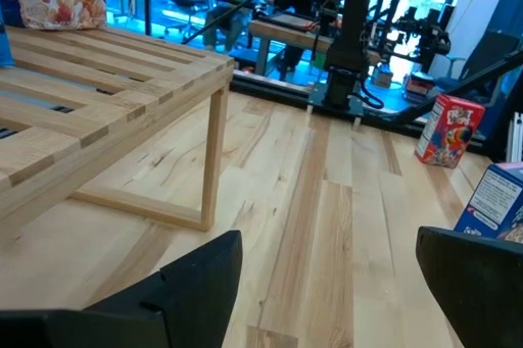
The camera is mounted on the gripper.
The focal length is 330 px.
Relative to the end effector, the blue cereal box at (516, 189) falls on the right.
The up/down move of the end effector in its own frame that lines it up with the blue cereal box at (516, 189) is 5.3 cm down.
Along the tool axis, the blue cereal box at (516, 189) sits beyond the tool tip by 19.6 cm.
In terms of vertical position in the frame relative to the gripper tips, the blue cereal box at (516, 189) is further up.
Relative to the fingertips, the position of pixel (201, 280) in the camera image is lower.
